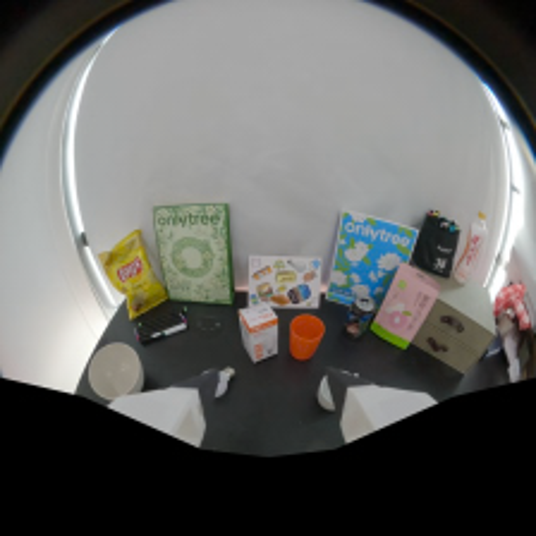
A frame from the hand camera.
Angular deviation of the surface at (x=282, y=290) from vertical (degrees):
25
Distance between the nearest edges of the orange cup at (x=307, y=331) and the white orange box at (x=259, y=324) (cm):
2.6
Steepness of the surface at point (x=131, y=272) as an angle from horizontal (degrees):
69
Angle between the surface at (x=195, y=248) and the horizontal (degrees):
84
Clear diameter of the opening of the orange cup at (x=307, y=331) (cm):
6.5
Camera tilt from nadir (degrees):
57
